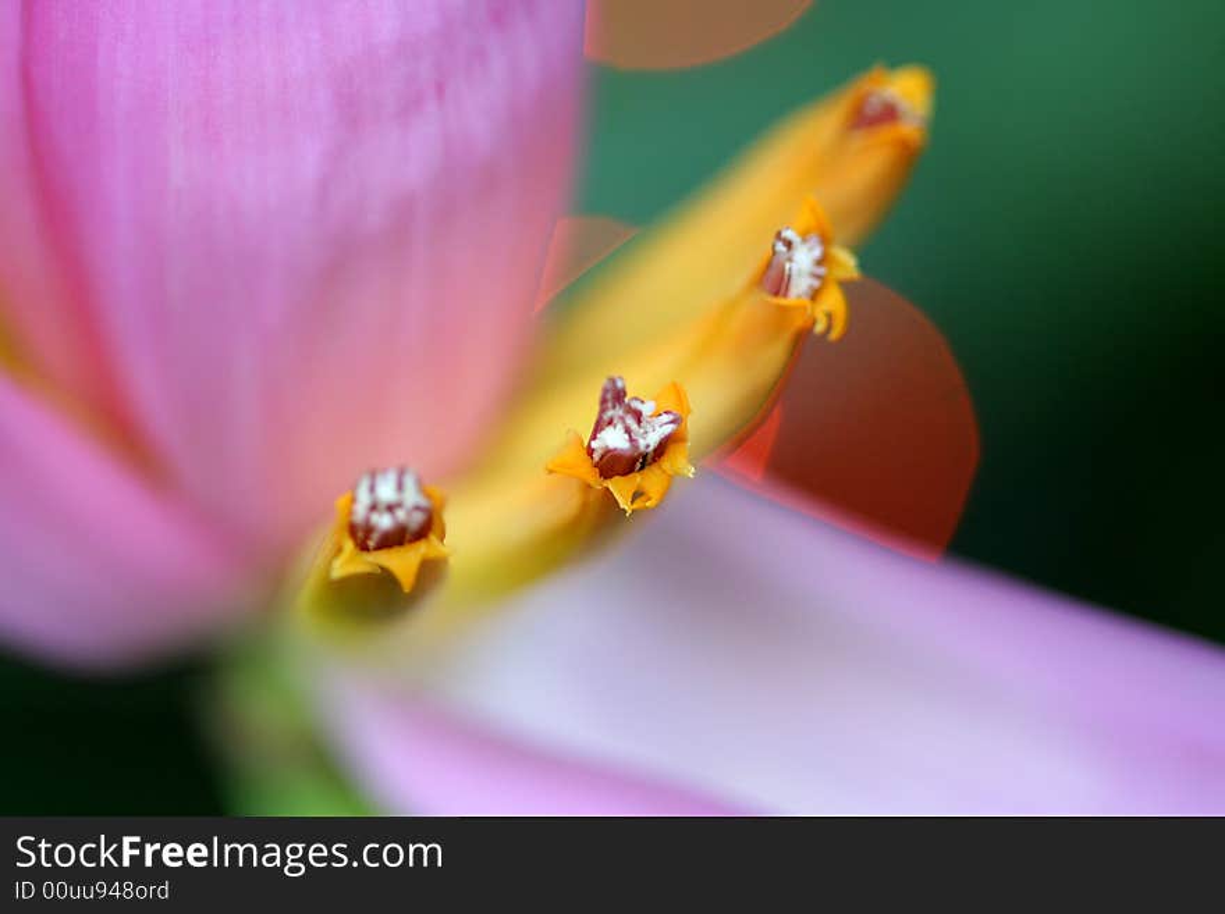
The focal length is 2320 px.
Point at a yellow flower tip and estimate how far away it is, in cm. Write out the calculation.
Location: (631, 445)
Endpoints: (550, 472), (689, 411)
Apparent span = √((689 − 550)² + (472 − 411)²) = 152 px
Physical span ≈ 1.2 cm
Depth = focal length × physical span ÷ apparent span = 2320 × 1.2 ÷ 152 = 18.3 cm
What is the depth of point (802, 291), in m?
0.20
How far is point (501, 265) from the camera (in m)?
0.21
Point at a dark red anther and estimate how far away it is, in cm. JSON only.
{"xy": [628, 431], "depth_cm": 18.7}
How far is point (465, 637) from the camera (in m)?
0.22
